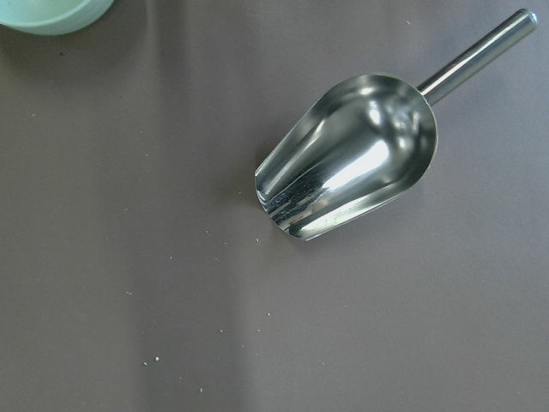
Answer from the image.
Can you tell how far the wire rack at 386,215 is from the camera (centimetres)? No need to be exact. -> I don't see a wire rack.
